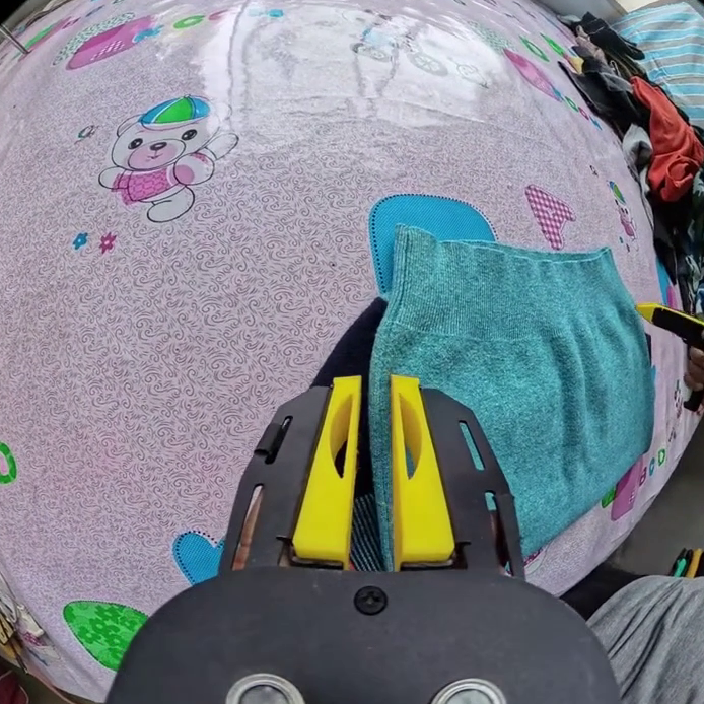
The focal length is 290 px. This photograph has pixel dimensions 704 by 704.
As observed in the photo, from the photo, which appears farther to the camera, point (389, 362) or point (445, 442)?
point (389, 362)

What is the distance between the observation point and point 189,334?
168mm

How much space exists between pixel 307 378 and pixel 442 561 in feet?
0.478

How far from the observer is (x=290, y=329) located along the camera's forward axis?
18.6cm

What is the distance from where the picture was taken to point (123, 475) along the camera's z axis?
0.149 meters

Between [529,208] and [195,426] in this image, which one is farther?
[529,208]

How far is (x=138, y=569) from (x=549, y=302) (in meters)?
0.421

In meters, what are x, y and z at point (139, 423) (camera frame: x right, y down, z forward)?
(-0.143, 0.043, 0.156)

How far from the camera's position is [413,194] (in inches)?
8.55

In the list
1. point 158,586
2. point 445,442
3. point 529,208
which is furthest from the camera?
point 529,208

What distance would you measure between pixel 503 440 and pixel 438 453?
0.152 meters

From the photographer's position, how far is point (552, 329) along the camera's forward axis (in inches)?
8.75

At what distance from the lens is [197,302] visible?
17.0cm

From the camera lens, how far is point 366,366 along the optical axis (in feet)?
0.608

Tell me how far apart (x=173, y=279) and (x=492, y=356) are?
0.235m

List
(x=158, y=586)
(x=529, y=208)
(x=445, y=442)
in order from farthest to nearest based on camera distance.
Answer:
(x=529, y=208) > (x=158, y=586) > (x=445, y=442)

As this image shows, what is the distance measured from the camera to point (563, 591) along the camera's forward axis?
0.261 metres

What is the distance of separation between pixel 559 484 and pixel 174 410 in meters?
0.334

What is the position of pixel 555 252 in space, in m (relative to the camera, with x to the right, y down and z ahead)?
(0.205, -0.108, 0.240)

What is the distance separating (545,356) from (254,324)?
238 mm

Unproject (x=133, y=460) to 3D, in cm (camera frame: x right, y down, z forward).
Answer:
(-15.1, 6.9, 15.2)

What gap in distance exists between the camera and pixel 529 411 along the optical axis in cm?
20.5

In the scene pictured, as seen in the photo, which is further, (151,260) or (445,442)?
(151,260)
